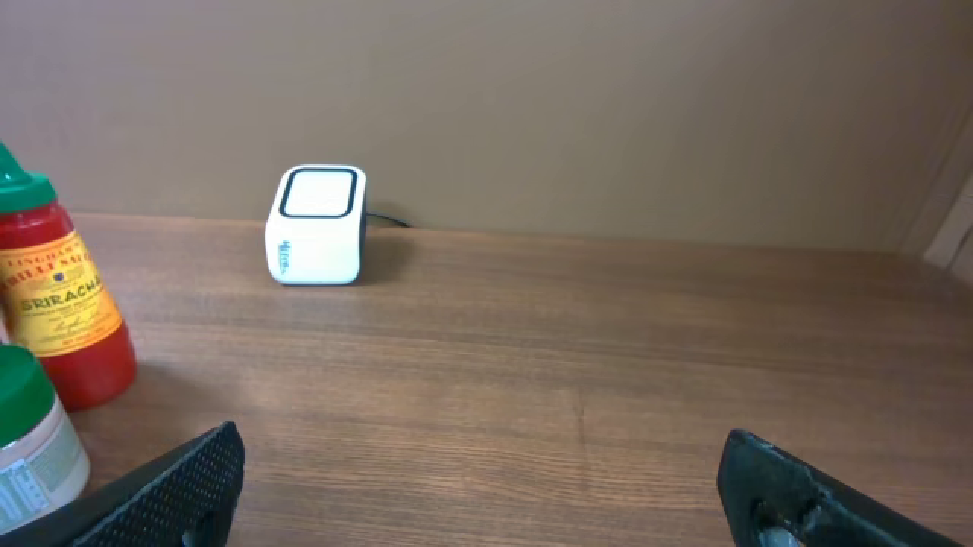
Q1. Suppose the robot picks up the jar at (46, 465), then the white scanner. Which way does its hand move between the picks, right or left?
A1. Right.

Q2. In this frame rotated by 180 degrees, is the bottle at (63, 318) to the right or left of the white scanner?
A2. Right.

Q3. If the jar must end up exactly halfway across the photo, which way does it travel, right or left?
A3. Right.

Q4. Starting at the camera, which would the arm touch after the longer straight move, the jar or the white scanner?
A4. The white scanner.

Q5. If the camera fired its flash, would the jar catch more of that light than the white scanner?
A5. Yes.

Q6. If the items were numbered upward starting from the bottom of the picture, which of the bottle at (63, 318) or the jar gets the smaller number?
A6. The jar.

